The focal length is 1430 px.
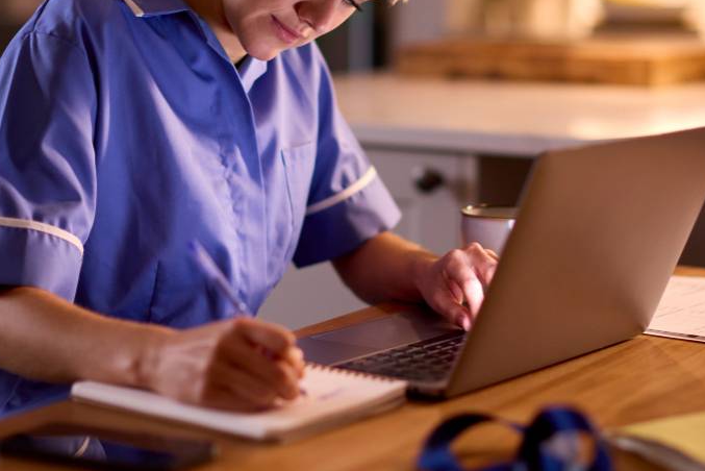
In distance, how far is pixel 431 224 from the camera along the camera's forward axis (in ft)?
8.23

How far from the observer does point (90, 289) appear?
4.65ft

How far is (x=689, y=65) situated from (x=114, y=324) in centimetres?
222

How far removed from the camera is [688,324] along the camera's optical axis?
1330mm

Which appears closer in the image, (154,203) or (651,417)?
(651,417)

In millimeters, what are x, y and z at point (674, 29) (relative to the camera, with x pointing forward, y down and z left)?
(4482, -656, -1027)

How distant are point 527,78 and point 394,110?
619 millimetres

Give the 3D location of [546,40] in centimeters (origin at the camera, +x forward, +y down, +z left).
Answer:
(343, -47, -47)

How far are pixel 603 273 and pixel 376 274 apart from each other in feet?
1.47

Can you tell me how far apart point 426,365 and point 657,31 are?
3509 mm

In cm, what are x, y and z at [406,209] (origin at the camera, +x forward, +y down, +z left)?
(254, -5, -10)

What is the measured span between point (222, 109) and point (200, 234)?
13cm

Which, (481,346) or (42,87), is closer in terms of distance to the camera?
(481,346)

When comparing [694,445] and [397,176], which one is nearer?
[694,445]

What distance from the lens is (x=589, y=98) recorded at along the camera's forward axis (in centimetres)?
281

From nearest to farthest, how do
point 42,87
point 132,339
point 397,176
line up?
1. point 132,339
2. point 42,87
3. point 397,176

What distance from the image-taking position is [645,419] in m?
1.03

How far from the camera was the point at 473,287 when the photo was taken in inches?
53.2

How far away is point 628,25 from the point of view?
452 centimetres

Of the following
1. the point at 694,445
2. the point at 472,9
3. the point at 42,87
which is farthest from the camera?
the point at 472,9

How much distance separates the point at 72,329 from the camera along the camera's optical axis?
3.72 ft

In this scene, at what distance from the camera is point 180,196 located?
1414mm

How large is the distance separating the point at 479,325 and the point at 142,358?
25 cm
